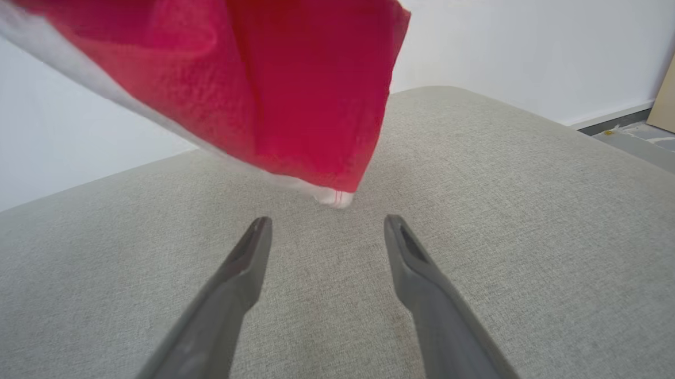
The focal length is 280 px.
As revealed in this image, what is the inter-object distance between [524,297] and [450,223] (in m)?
0.071

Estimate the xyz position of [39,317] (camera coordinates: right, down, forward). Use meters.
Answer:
(-0.242, 0.103, 0.206)

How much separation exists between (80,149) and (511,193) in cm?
80.1

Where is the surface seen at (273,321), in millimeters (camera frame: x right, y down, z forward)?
(-41, 86, 174)

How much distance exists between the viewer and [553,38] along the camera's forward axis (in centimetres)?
70.2

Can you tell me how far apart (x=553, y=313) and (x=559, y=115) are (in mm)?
876

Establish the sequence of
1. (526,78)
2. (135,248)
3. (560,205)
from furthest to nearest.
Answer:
(526,78), (135,248), (560,205)

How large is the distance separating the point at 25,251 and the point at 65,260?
0.265 feet

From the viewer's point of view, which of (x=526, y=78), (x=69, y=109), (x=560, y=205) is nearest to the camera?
(x=560, y=205)

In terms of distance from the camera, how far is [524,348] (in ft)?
0.451

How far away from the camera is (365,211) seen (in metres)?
0.238

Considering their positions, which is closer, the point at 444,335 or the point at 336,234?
the point at 444,335

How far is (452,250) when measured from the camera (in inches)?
7.67

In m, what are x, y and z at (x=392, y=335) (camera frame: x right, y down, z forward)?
(0.033, 0.086, 0.156)

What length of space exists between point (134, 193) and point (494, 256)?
40.0 centimetres

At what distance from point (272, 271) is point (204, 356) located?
0.151m

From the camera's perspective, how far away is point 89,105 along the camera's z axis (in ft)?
1.875

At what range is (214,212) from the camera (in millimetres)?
274

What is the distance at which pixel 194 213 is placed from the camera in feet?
0.918

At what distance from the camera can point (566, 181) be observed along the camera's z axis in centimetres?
23.0

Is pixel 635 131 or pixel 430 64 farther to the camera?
pixel 635 131

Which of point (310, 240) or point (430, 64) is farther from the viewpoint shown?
point (430, 64)

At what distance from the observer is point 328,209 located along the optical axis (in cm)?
24.7
